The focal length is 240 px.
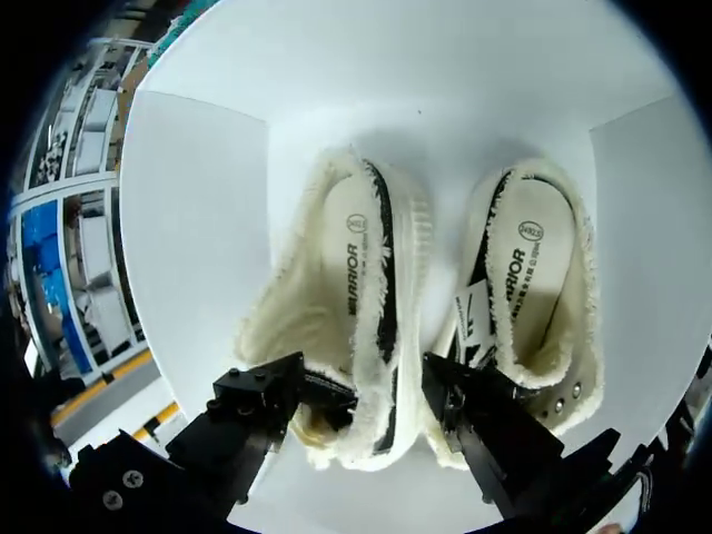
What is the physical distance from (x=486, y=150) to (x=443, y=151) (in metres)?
0.033

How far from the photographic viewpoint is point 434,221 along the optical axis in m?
0.161

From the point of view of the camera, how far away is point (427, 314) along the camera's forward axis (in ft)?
0.593

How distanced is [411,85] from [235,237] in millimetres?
181

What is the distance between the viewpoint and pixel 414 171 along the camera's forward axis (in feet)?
0.509

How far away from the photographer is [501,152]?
0.429 ft

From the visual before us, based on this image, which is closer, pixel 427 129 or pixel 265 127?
pixel 427 129

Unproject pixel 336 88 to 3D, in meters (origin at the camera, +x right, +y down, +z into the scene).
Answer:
(-0.018, -0.129, 0.125)

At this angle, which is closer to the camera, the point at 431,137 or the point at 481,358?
the point at 481,358

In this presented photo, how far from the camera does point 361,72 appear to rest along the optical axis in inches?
4.17

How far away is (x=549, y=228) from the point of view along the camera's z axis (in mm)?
111

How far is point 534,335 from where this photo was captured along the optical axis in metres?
0.135

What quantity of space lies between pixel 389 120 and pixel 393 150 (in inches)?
0.99

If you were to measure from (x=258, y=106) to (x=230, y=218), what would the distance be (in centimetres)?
9.6

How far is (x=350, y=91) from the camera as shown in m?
0.131

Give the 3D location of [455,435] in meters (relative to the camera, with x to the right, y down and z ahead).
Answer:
(0.032, 0.056, 0.063)

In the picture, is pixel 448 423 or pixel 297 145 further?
pixel 297 145
